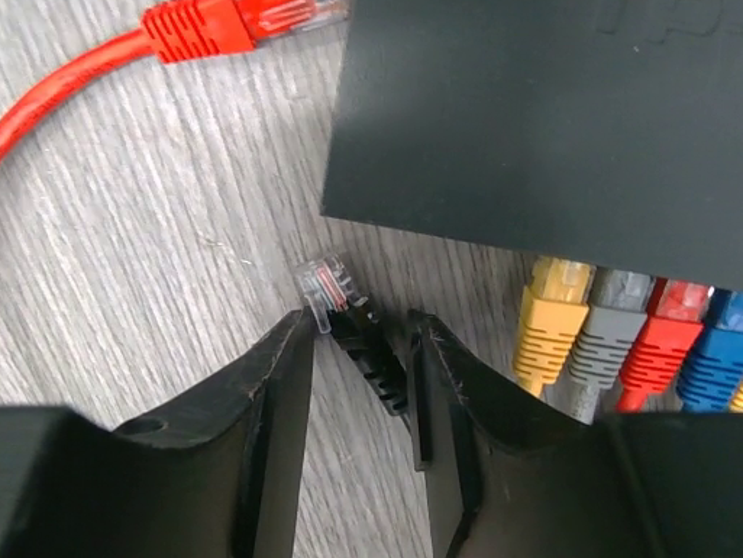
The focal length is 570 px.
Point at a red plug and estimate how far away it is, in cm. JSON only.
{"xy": [677, 306], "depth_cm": 13.0}
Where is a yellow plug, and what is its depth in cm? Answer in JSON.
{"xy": [553, 310], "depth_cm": 12.9}
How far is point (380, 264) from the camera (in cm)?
14.5
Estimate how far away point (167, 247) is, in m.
0.145
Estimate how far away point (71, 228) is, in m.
0.144
